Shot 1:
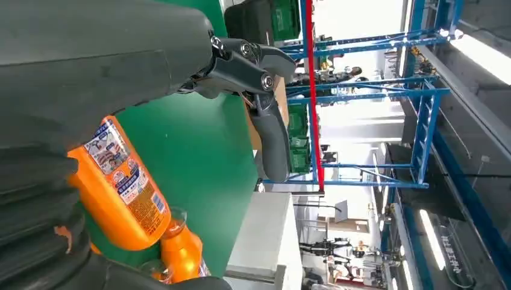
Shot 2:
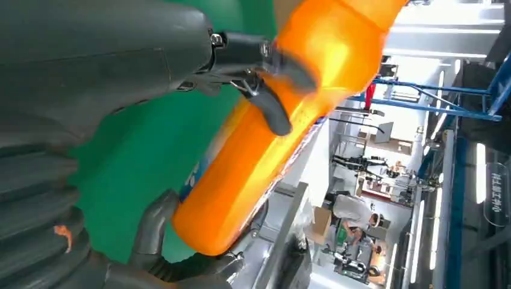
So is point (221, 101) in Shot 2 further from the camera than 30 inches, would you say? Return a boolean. False
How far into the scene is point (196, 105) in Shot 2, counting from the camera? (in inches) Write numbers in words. Nineteen inches
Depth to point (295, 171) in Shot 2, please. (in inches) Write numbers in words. Fifty-one inches
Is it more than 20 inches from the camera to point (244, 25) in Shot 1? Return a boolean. True
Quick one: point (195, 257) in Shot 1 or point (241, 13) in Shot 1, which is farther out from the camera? Point (241, 13) in Shot 1
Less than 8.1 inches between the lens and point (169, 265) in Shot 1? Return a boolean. False
